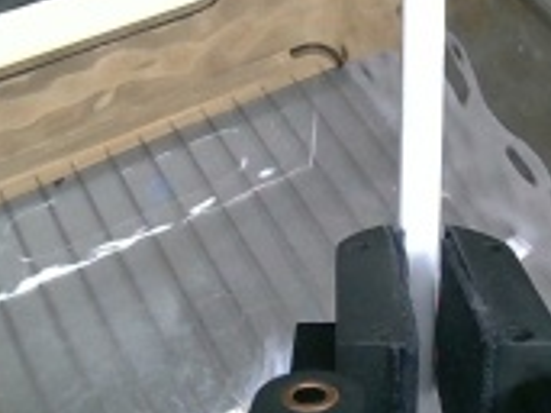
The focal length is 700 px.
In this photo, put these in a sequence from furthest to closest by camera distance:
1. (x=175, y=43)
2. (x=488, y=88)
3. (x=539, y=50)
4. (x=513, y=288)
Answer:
(x=175, y=43)
(x=488, y=88)
(x=539, y=50)
(x=513, y=288)

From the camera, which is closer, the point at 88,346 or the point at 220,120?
the point at 88,346

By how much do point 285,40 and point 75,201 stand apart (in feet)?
0.258

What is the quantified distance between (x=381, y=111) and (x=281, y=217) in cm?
4.9

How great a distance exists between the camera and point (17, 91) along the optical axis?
19.4cm

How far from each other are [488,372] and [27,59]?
0.504 feet

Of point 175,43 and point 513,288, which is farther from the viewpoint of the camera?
point 175,43

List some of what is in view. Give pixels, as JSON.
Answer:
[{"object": "white chopstick", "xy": [420, 62]}]

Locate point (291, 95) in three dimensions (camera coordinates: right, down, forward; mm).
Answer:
(6, -35, 222)

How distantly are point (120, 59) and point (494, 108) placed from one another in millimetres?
103

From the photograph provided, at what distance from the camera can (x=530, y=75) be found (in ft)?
0.488

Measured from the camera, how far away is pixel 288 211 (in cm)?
19.9

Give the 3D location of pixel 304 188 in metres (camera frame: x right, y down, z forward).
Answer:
(0.009, -0.005, 0.203)

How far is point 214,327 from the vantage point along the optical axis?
18.1 centimetres

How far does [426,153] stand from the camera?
4.25 inches

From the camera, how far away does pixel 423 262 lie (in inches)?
4.20

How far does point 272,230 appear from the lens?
0.196 m

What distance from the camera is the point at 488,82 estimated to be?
163 mm
